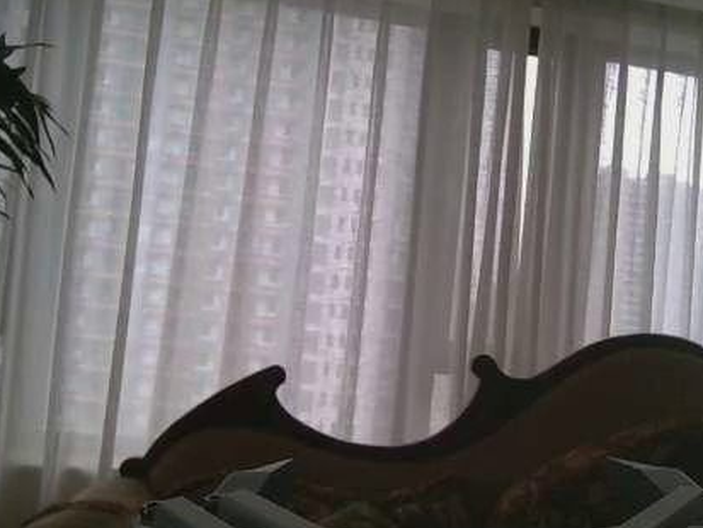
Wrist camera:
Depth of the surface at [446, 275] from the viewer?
2.32 metres.

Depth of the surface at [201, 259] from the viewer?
2.25 metres.

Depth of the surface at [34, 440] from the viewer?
2.17 metres.

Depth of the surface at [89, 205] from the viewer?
2.25 metres.

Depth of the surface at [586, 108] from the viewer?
2.44 metres.

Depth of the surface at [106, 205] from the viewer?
2.25 metres.

